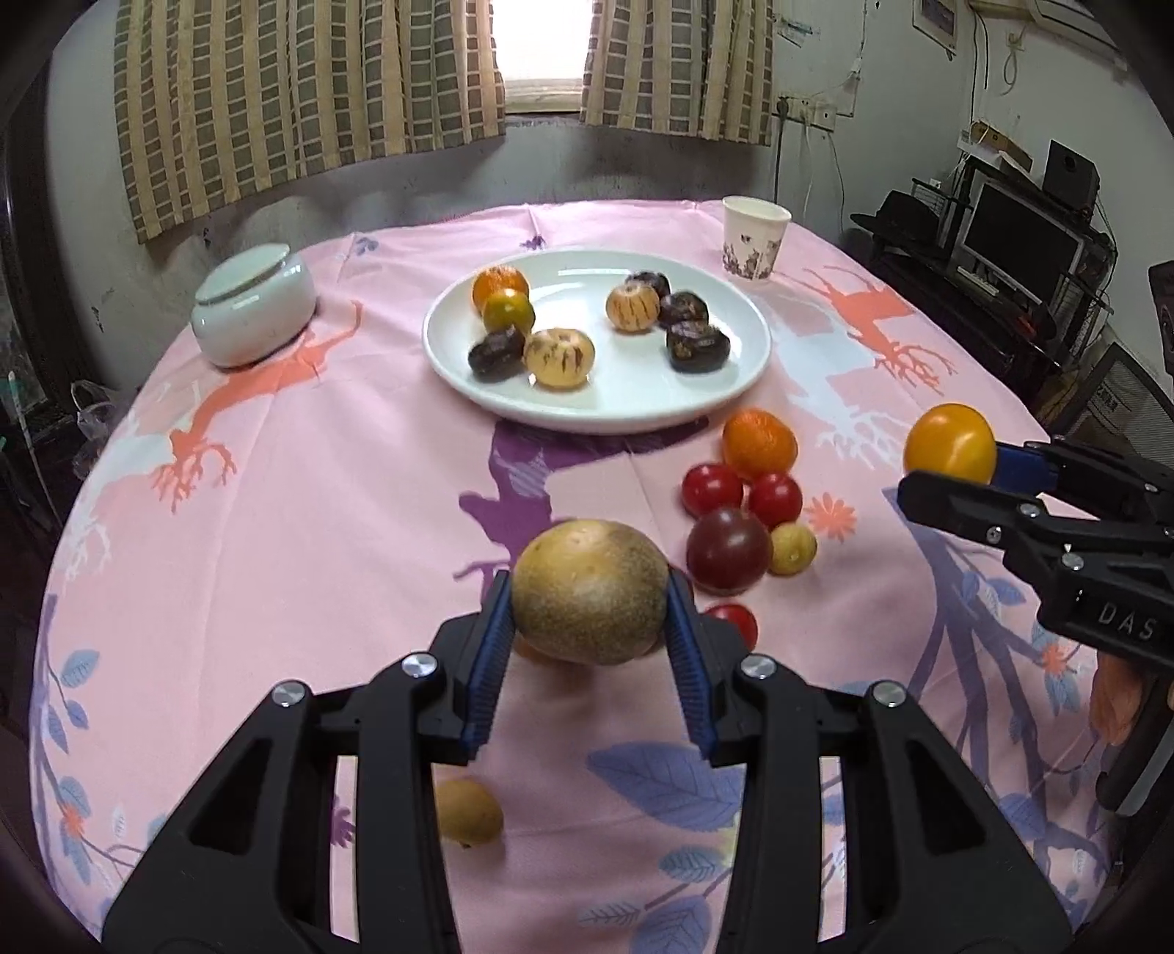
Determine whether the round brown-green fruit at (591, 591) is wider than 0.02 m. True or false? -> true
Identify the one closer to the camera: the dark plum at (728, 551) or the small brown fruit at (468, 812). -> the small brown fruit
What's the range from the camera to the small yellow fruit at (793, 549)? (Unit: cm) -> about 19.5 cm
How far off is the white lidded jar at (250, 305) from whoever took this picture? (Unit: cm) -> about 29.7 cm
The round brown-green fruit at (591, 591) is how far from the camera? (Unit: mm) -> about 99 mm
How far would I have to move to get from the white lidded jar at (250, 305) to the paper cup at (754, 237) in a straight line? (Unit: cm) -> about 47.2 cm
